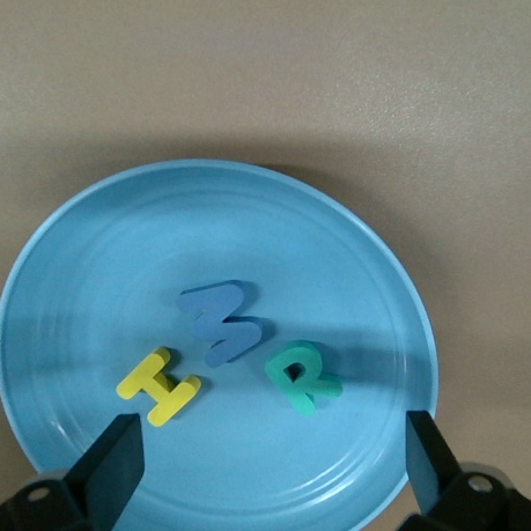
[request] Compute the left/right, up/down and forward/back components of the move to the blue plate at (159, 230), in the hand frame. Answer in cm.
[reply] left by 5.4 cm, up by 6.6 cm, forward by 4.6 cm
